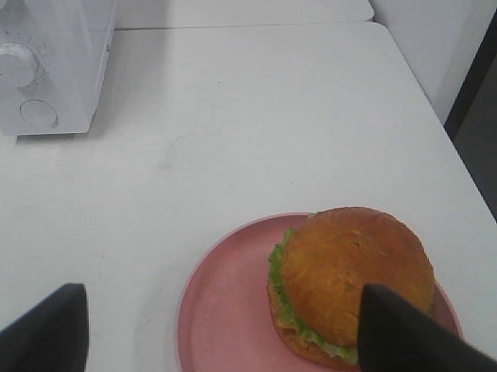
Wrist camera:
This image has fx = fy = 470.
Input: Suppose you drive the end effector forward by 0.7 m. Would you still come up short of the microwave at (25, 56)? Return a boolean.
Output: false
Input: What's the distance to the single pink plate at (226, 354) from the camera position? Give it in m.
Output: 0.358 m
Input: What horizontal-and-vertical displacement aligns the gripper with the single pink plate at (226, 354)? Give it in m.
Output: right: 0.005 m, then down: 0.170 m
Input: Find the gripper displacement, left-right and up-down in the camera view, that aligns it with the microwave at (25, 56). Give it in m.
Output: left: 0.174 m, then up: 0.035 m
